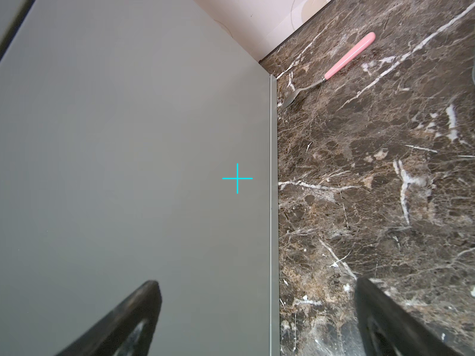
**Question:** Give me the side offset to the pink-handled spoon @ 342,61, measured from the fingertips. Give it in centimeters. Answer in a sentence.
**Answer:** The left-right offset of the pink-handled spoon @ 342,61 with respect to the end effector is 14.0 cm to the right.

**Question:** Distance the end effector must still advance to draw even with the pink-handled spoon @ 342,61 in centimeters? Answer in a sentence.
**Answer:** The pink-handled spoon @ 342,61 lies ahead of the gripper tips, along the gripper axis, by 29.8 cm.

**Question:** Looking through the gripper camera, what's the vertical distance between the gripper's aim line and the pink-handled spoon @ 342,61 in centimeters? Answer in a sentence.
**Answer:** Aligning the fingers with the pink-handled spoon @ 342,61, as seen in the wrist camera, takes a vertical move of 9.7 cm up.

